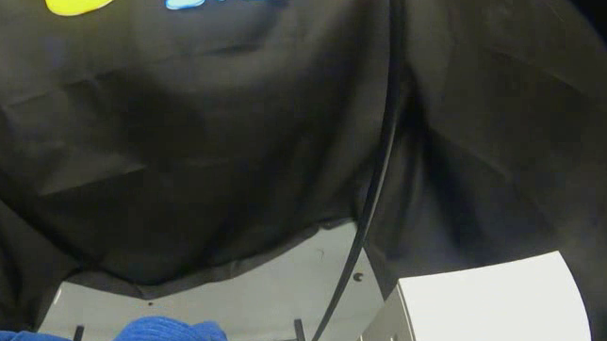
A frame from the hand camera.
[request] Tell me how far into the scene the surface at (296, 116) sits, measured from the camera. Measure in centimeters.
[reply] About 99.7 centimeters.
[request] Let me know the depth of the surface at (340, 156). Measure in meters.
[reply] 1.208 meters from the camera.
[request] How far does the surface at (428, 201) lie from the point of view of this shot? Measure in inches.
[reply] It's roughly 46.4 inches from the lens.
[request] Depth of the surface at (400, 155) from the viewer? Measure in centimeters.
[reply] Close to 125.8 centimeters.
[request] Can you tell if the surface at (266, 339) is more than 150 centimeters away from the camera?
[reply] No.
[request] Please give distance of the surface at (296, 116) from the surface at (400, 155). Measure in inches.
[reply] Around 20.5 inches.
